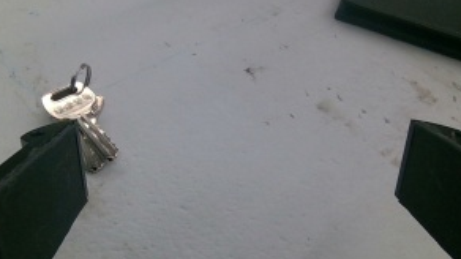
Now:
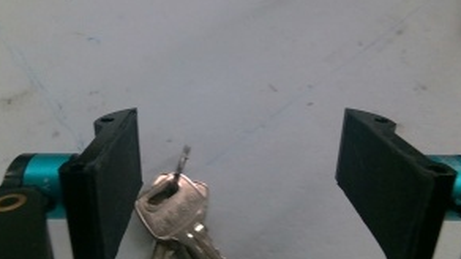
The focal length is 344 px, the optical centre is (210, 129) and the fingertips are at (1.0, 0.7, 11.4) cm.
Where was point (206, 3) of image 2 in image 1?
out of view
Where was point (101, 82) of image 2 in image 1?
[35, 38]
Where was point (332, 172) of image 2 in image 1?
[203, 95]
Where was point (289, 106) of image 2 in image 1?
[178, 55]
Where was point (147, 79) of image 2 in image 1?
[71, 37]
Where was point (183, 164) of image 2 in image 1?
[88, 85]
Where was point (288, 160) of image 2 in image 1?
[169, 86]
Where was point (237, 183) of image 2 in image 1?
[127, 98]
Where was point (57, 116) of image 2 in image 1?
out of view
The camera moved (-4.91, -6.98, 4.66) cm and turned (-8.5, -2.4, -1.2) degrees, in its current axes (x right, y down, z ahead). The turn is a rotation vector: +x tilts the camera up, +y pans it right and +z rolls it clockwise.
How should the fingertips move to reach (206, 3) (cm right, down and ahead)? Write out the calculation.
Match in image 1: out of view, so can't triangulate
Depth ≈ 20.1 cm
Right of the camera = (x - centre x) * depth / focal length = (206 - 210) * 20.1 / 344 = -0.2 cm
Down from the camera = (y - centre y) * depth / focal length = (3 - 129) * 20.1 / 344 = -7.4 cm
From the fingertips = (right, down, depth) - fingertips = (-0.2, -7.4, 20.1) - (1.0, 0.7, 11.4) = (-1.2, -8.1, 8.7) cm
Is that point where the fingertips would close? no
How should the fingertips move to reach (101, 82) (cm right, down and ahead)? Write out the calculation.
Match in image 1: (35, 38)
Lens distortion: small
Corrected for the turn = (35, 38) rotated by (8.5, 2.4, 1.2) degrees = (47, -20)
Disparity in y = -20 - 82 = -102 px
Pixels from centre = -20 - 129 = -149 px
Depth = (focal length * move down - pixels from centre * move ahead) / disparity = (344 * (-6.98) - (-149) * 4.66) / (-102) = (-2401.12 - (-694.34)) / (-102) = -1706.78 / (-102) = 16.7 cm
Right of the camera = (x - centre x) * depth / focal length = (101 - 210) * 16.7 / 344 = -5.3 cm
Down from the camera = (y - centre y) * depth / focal length = (82 - 129) * 16.7 / 344 = -2.3 cm
From the fingertips = (right, down, depth) - fingertips = (-5.3, -2.3, 16.7) - (1.0, 0.7, 11.4) = (-6.3, -3.0, 5.3) cm
Is that point where the fingertips would close? no
